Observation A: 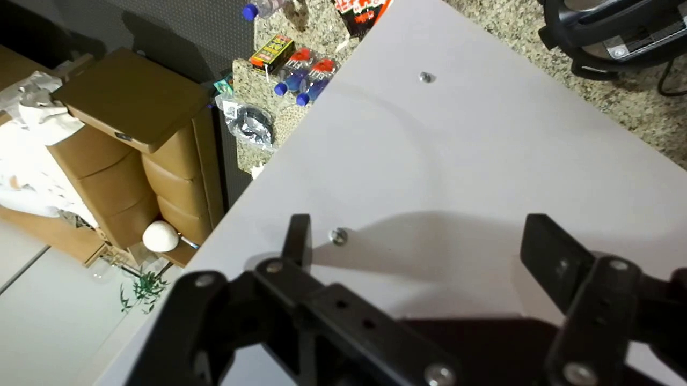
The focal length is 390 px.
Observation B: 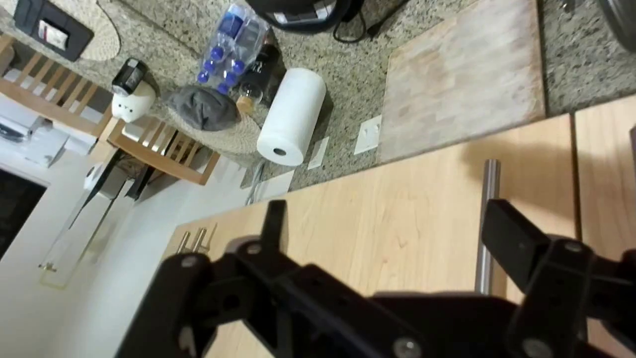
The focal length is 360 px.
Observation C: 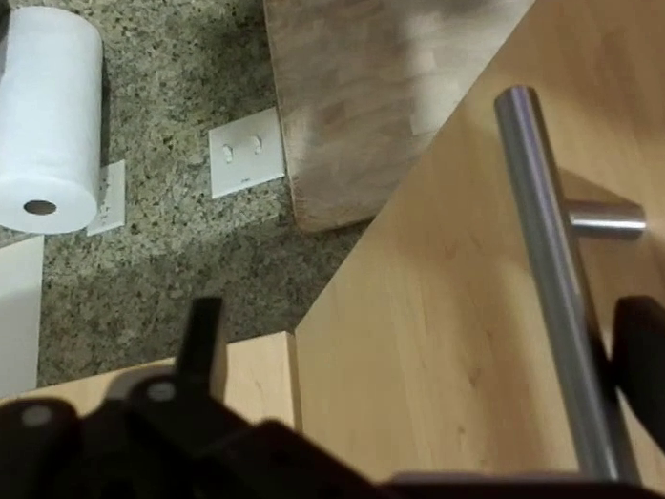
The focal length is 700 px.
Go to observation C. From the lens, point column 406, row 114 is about 86 centimetres away.
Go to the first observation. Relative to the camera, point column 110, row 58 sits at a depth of 258 centimetres.
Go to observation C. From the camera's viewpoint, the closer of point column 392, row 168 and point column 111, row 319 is point column 392, row 168.
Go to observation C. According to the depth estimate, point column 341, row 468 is 9 centimetres from the camera.
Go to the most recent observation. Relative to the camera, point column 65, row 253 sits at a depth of 108 centimetres.
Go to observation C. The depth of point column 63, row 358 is 100 centimetres.
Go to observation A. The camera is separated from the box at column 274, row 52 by 105 centimetres.
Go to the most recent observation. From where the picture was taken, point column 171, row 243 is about 100 centimetres away.
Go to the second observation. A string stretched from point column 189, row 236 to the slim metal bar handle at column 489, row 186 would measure 69 centimetres.
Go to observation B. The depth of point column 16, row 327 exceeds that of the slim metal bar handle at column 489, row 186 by 320 centimetres.
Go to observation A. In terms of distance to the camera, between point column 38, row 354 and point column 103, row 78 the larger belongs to point column 38, row 354.
